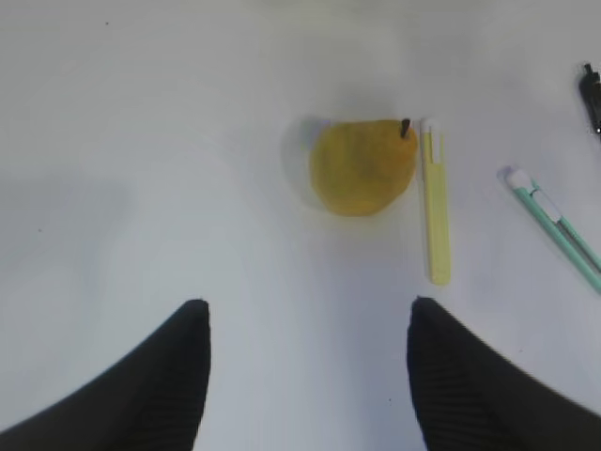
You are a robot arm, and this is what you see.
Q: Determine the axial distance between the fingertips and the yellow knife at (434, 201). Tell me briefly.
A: Approximately 0.237 m.
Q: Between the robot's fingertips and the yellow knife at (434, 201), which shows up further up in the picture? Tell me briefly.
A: The yellow knife at (434, 201) is further up in the picture.
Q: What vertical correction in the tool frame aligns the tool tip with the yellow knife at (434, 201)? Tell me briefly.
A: Move 0.050 m down.
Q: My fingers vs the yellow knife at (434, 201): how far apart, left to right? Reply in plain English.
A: Roughly 0.099 m to the right for the yellow knife at (434, 201).
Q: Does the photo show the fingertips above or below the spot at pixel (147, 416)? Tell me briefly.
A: In the photo, the fingertips are above the spot at pixel (147, 416).
